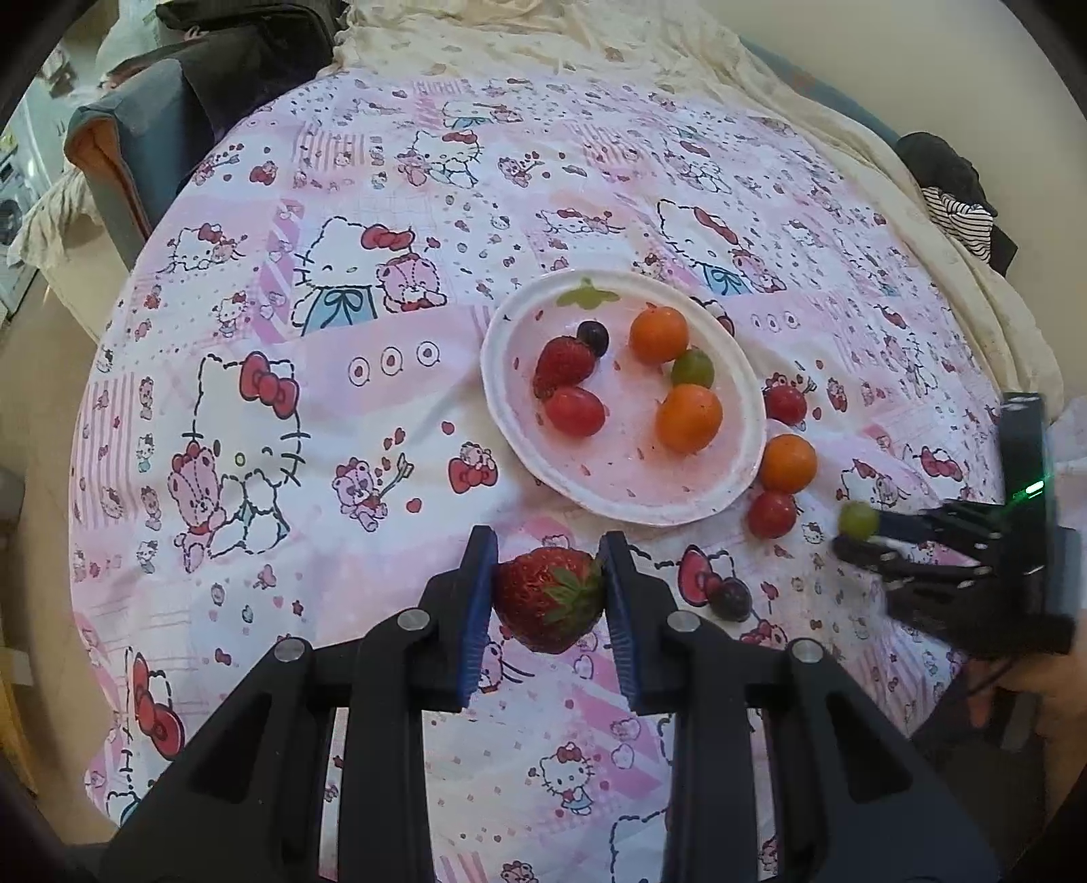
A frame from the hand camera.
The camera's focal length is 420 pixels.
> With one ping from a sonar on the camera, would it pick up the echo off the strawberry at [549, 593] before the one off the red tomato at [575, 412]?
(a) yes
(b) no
(a) yes
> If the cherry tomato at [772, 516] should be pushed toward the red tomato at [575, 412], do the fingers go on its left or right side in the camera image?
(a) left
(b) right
(b) right
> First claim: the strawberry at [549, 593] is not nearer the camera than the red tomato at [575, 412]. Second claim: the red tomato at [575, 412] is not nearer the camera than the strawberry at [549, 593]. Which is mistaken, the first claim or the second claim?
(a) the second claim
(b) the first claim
(b) the first claim
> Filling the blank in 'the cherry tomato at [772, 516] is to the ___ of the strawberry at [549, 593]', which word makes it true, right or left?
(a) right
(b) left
(a) right
